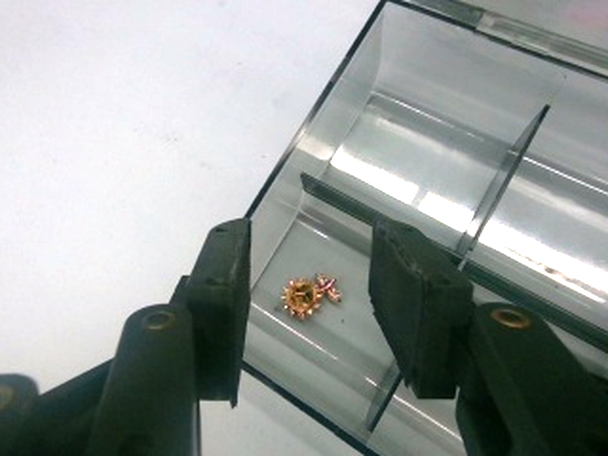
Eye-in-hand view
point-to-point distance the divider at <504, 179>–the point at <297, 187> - 0.08 metres.
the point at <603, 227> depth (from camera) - 0.15 metres.
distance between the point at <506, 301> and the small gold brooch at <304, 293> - 0.07 metres.
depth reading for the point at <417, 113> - 0.17 metres.
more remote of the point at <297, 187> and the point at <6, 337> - The point at <6, 337>.
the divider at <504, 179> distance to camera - 0.16 metres.
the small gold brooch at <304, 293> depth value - 0.15 metres.
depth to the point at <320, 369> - 0.15 metres.
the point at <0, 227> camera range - 0.18 metres.
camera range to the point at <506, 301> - 0.15 metres.
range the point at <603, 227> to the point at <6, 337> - 0.24 metres.
